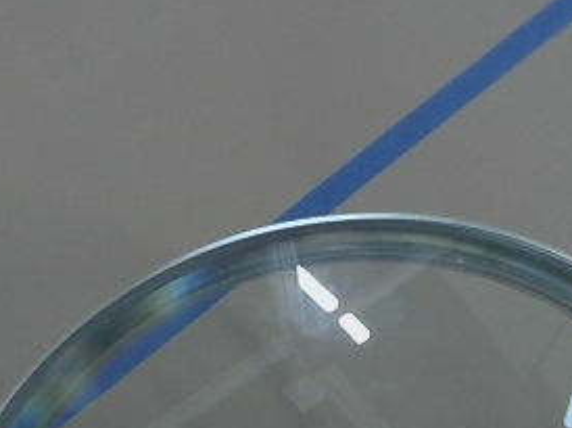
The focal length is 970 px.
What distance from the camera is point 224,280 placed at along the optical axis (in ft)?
0.742

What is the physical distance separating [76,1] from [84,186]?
0.068m

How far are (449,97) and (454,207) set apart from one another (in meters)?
0.039

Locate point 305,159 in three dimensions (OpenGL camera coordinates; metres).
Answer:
(0.007, 0.019, -0.342)

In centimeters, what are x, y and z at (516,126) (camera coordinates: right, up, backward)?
(8.1, 3.1, -33.8)

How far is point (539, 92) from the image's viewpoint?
33.9 cm

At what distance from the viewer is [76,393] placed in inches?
8.76

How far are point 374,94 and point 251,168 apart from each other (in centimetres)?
5.1

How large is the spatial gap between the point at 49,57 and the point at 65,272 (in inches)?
3.06

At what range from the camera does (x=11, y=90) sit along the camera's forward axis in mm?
354

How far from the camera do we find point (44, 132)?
0.351 meters

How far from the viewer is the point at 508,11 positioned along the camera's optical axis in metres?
0.344

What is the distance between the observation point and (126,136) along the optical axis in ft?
1.142

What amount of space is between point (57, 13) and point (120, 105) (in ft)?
0.135

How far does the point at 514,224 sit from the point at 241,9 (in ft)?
0.406

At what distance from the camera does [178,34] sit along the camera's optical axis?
0.352m

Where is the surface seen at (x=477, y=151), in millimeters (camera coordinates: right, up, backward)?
(67, 22, -338)

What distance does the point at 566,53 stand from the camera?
0.340 meters
